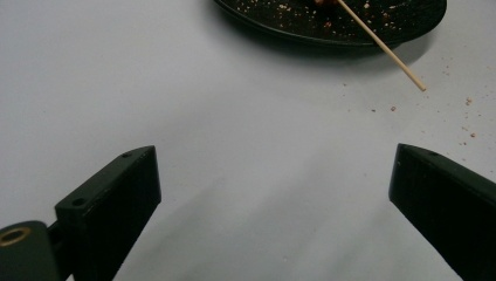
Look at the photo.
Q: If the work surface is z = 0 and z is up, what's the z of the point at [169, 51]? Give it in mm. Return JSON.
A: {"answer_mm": 0}
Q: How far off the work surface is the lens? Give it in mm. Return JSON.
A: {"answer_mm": 120}
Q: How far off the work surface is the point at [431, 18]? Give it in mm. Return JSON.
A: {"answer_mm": 21}
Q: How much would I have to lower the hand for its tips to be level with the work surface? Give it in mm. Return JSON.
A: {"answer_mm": 22}
